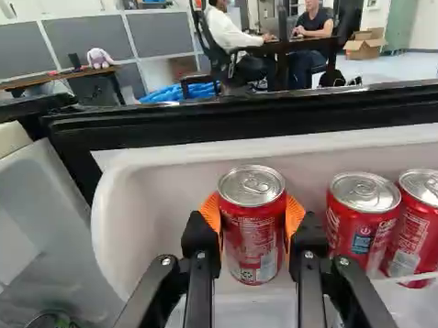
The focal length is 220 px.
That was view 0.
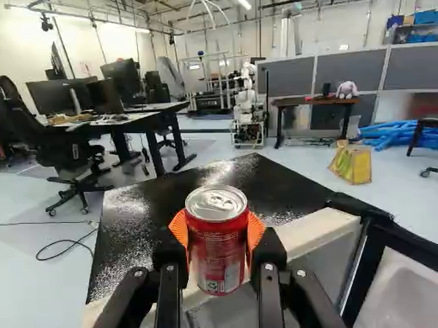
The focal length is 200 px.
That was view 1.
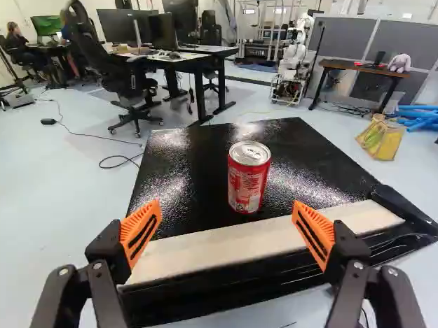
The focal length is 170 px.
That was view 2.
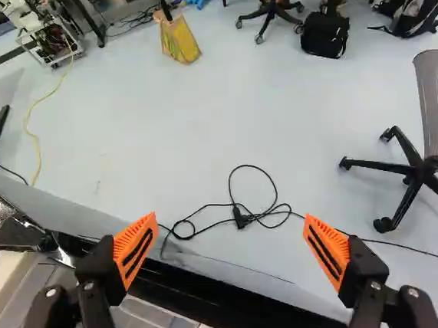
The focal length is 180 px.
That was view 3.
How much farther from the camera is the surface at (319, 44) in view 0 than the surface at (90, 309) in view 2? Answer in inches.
47.8 inches
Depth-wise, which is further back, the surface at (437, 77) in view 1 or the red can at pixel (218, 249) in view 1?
the surface at (437, 77) in view 1
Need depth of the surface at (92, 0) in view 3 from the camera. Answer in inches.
96.6 inches
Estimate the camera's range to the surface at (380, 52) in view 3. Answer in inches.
57.4 inches
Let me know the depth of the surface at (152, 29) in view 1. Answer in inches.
279.1 inches
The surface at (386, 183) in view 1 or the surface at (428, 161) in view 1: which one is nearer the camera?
the surface at (386, 183) in view 1
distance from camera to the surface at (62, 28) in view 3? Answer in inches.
85.4 inches
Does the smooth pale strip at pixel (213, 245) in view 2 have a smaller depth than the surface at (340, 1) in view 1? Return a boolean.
true
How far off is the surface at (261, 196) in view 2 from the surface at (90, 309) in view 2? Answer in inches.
41.6 inches
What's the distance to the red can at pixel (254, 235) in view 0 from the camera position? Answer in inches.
6.6 inches
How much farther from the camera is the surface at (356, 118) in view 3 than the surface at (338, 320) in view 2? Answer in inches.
44.2 inches
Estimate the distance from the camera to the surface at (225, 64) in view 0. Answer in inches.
81.4 inches
